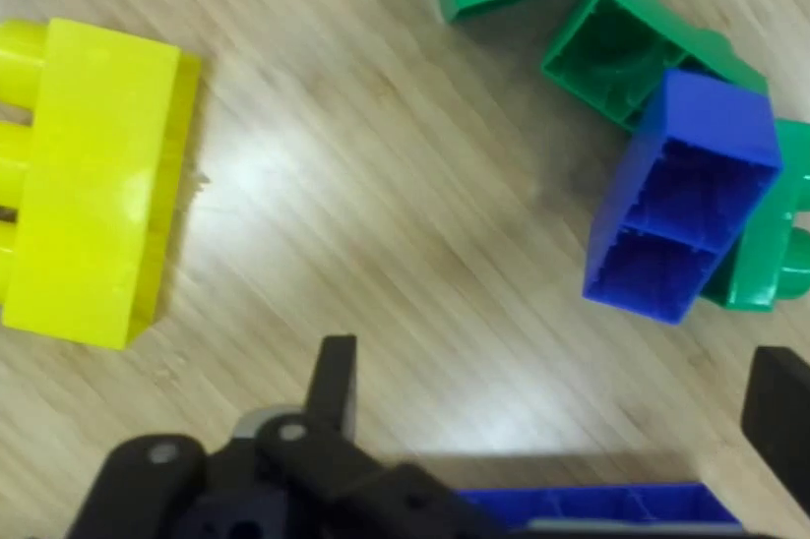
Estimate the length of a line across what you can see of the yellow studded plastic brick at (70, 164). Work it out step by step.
Real span ≈ 9.5 cm
Endpoints: (40, 332), (96, 28)
Apparent span = sqrt((96 - 40)^2 + (332 - 28)^2) = 309 px
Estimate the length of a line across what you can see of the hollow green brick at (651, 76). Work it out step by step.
Real span ≈ 3.7 cm
Endpoints: (619, 123), (689, 23)
Apparent span = sqrt((689 - 619)^2 + (123 - 23)^2) = 122 px
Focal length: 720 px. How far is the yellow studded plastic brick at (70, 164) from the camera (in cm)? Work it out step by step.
Depth = focal length * real span / apparent span = 720 * 9.5 / 309 = 22.1 cm
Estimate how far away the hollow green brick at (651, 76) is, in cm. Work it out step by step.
Depth = focal length * real span / apparent span = 720 * 3.7 / 122 = 21.8 cm
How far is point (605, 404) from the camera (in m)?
0.28
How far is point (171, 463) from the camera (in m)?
0.10
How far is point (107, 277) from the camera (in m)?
0.23
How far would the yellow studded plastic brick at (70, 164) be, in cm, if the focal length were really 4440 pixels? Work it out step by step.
Depth = focal length * real span / apparent span = 4440 * 9.5 / 309 = 136.5 cm
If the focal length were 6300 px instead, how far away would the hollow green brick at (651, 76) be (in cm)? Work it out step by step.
Depth = focal length * real span / apparent span = 6300 * 3.7 / 122 = 191.1 cm
